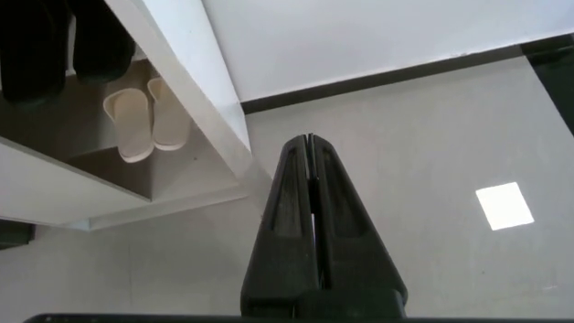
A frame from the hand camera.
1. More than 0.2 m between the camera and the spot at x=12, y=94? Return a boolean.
true
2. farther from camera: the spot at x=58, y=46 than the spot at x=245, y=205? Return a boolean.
false
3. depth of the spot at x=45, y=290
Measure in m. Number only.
0.897
